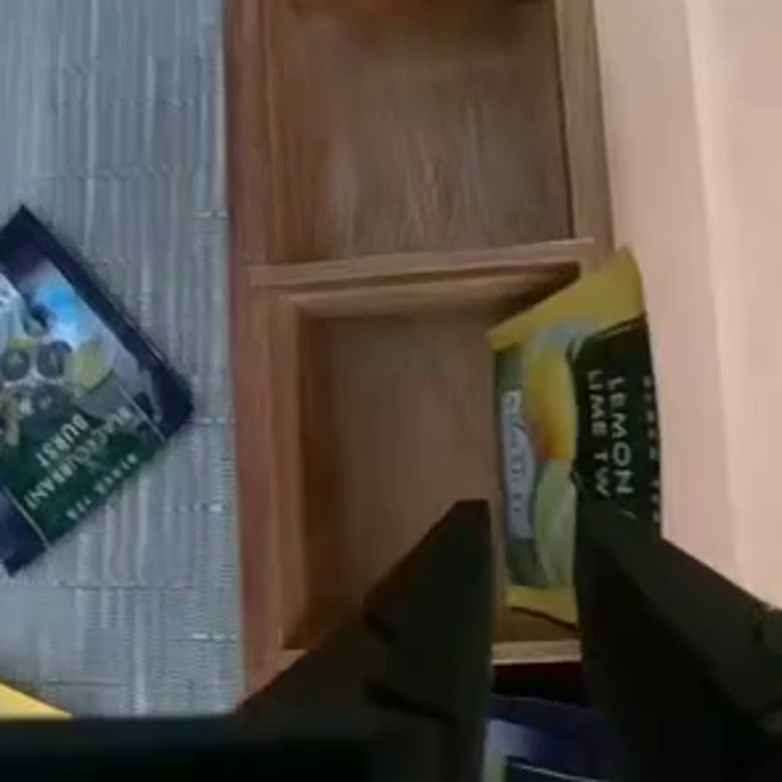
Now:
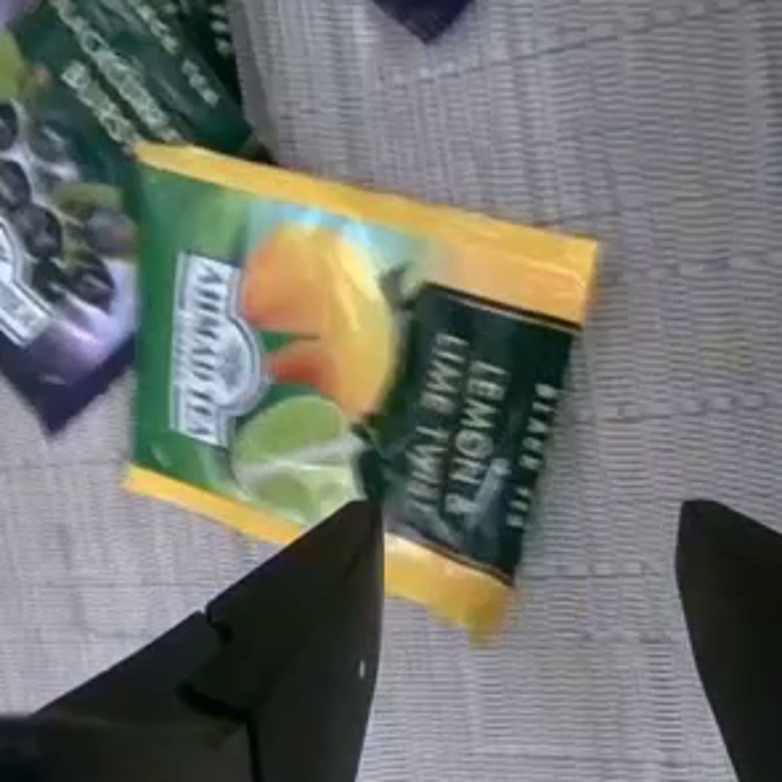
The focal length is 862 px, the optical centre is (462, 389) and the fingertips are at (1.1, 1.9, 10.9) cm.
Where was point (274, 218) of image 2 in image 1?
out of view
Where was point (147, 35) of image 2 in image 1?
out of view
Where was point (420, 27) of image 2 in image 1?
[8, 565]
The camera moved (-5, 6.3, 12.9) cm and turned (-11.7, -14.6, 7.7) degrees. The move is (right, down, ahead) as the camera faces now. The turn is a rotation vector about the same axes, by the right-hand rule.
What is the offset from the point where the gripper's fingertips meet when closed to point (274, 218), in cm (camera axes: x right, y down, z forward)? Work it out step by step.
In image 1: out of view, so can't triangulate
Depth ≈ 13.3 cm
Right of the camera = (x − centre x) × depth / focal length = (274 − 462) × 13.3 / 862 = -2.9 cm
Down from the camera = (y − centre y) × depth / focal length = (218 − 389) × 13.3 / 862 = -2.6 cm
Offset = (right, down, depth) − fingertips = (-2.9, -2.6, 13.3) − (1.1, 1.9, 10.9) = (-4.0, -4.5, 2.4) cm
Between the fingers? no
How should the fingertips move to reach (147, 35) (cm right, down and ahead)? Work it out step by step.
In image 1: out of view, so can't triangulate
Depth ≈ 13.7 cm
Right of the camera = (x − centre x) × depth / focal length = (147 − 462) × 13.7 / 862 = -5.0 cm
Down from the camera = (y − centre y) × depth / focal length = (35 − 389) × 13.7 / 862 = -5.6 cm
Offset = (right, down, depth) − fingertips = (-5.0, -5.6, 13.7) − (1.1, 1.9, 10.9) = (-6.1, -7.5, 2.8) cm
Between the fingers? no
